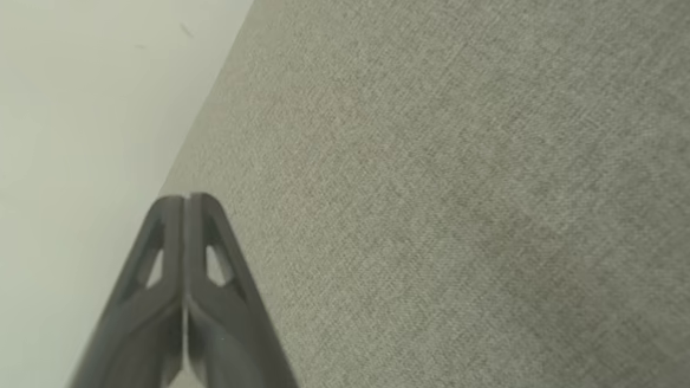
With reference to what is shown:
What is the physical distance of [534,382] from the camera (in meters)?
0.163

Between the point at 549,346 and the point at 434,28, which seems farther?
the point at 434,28

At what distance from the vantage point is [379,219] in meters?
0.233

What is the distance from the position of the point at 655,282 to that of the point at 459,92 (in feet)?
0.309

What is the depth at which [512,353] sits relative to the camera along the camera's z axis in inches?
6.72

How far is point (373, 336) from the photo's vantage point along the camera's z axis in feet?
0.701

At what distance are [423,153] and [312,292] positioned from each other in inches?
2.95

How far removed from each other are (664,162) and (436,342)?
0.079 m

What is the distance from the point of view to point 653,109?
163 mm

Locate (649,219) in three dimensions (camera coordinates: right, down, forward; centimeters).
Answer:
(7.0, 0.6, 15.5)

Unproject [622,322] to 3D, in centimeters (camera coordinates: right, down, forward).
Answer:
(6.3, 3.0, 15.2)

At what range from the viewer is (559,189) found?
0.176 metres

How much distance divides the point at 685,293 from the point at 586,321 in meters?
0.023

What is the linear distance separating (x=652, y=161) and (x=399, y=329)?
0.089 meters

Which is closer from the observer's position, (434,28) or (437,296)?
(437,296)

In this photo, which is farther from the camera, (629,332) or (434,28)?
(434,28)

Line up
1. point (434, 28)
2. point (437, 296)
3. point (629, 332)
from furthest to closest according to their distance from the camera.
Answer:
point (434, 28), point (437, 296), point (629, 332)

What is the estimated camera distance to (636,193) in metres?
0.160

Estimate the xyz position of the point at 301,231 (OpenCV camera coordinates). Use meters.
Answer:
(-0.020, 0.017, 0.272)

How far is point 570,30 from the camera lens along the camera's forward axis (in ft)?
0.630

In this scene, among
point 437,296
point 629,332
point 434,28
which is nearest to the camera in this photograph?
point 629,332

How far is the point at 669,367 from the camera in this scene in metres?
0.142

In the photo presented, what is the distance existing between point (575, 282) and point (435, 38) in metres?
0.114
